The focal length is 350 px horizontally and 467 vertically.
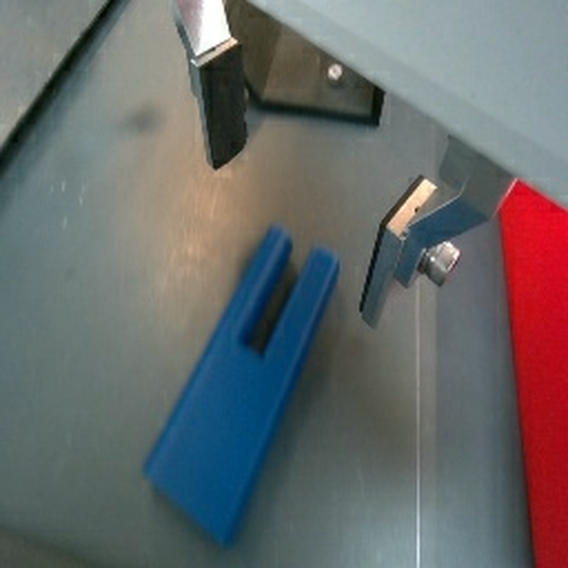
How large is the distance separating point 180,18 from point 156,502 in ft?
0.465

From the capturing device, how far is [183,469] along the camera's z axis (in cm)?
12.4

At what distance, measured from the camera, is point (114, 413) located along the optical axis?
149 millimetres

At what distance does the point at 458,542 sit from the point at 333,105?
7.28 inches

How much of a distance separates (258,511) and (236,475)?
0.059 feet

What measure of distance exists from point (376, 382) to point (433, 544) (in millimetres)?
49

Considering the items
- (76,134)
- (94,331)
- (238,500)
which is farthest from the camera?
(76,134)

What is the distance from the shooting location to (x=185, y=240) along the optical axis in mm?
187

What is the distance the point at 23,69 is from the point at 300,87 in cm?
18.3

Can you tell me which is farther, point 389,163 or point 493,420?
point 389,163

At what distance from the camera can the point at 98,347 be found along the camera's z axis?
16.3 cm

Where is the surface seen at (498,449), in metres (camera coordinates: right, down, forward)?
(0.088, 0.050, 0.137)

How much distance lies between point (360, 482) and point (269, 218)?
10.9 cm

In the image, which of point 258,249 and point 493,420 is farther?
point 258,249

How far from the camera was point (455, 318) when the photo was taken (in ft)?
0.532

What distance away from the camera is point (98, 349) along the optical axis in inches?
6.38

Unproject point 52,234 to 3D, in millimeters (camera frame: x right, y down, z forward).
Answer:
(-126, -21, 193)

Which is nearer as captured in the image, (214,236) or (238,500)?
(238,500)

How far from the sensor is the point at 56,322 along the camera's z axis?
0.169 meters

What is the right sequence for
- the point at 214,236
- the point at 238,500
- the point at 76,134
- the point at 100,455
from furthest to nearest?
the point at 76,134 > the point at 214,236 > the point at 100,455 > the point at 238,500

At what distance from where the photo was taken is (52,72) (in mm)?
238

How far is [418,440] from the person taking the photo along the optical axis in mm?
140

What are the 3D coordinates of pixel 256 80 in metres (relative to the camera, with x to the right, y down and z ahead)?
(-0.014, -0.099, 0.224)
